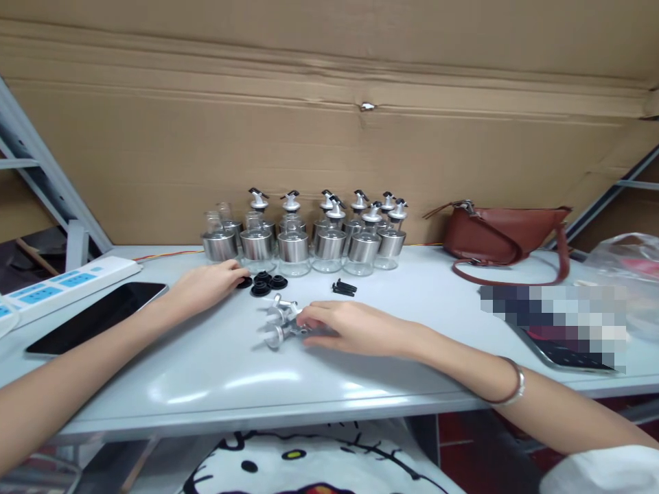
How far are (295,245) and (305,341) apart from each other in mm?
196

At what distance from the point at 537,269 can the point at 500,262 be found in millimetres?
100

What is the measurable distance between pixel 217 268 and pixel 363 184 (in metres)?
0.352

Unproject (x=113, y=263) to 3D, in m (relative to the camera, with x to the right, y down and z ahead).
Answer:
(-0.387, 0.040, 0.371)

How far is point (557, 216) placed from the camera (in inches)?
18.41

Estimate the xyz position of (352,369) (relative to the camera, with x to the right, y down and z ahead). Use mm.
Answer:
(25, 183, 247)

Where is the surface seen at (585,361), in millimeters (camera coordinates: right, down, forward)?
(309, 183, 277)

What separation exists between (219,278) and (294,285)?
0.440 feet

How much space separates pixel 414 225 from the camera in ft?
1.784

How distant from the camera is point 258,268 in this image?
43.2 cm

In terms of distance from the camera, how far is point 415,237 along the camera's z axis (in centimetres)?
57.1

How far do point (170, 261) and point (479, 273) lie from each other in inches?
25.24

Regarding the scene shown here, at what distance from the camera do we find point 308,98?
0.348m

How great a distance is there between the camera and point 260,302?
13.26 inches

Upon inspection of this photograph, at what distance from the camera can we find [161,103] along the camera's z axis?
343mm

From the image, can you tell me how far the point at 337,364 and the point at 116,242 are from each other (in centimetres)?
57.1

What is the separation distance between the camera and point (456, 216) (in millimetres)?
472

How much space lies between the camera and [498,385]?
202 mm
